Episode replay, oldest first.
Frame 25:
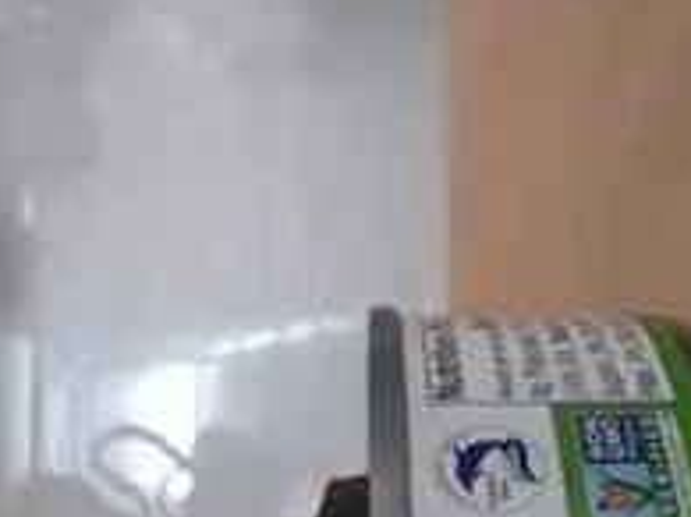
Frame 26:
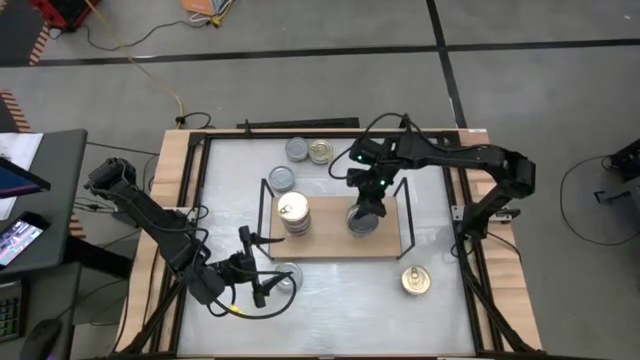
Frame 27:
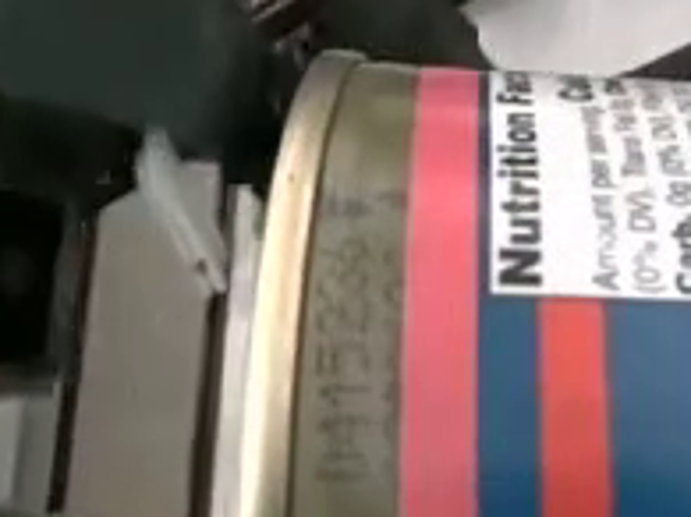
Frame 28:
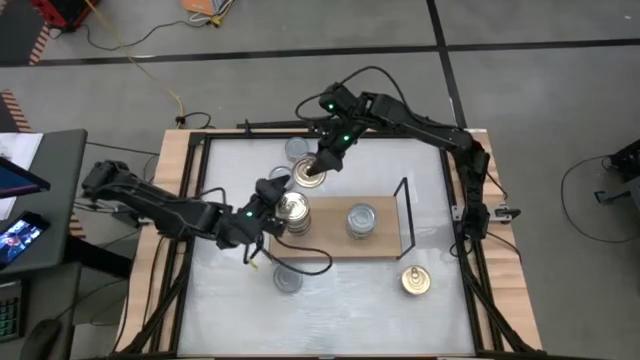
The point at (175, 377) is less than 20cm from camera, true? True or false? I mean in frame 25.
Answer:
False.
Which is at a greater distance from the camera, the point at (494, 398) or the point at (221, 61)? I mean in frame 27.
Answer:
The point at (221, 61).
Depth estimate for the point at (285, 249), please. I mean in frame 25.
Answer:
35.7cm.
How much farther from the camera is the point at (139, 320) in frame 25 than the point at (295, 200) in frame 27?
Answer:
32.3cm.
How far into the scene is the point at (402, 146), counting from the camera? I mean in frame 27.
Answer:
7.5cm.
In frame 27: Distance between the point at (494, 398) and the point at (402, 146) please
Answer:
2.1cm.
